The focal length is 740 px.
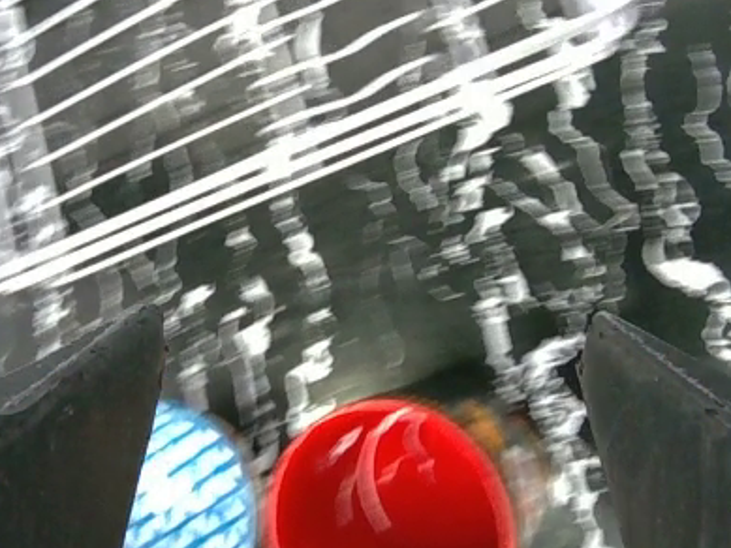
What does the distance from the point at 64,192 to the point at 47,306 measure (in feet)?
0.26

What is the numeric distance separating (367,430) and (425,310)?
100 mm

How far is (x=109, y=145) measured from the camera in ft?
1.62

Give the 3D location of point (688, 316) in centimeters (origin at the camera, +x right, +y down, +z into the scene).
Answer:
(16.0, 2.1, 36.3)

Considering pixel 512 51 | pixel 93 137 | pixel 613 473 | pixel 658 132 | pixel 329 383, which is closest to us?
pixel 613 473

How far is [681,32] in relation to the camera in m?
0.37

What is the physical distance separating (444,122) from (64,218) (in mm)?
271

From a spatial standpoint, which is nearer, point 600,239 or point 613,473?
point 613,473

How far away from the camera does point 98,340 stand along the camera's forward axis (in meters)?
0.13

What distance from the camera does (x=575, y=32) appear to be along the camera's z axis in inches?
15.30

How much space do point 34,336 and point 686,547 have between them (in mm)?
488

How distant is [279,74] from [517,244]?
0.598ft

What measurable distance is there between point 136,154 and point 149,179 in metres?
0.02

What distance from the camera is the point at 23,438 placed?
9.5 cm

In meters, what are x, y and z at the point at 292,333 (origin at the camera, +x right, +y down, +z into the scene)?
(-0.043, 0.035, 0.439)

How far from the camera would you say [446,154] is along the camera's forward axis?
411 mm

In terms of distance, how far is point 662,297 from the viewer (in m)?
0.37

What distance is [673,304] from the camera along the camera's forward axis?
0.37 m

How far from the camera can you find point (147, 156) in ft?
1.58

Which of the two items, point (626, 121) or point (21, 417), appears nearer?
point (21, 417)

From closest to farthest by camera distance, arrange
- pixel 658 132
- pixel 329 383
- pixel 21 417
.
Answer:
1. pixel 21 417
2. pixel 658 132
3. pixel 329 383

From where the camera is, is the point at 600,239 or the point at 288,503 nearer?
the point at 288,503

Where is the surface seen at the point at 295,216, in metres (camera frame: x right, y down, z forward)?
(-0.042, -0.035, 0.442)
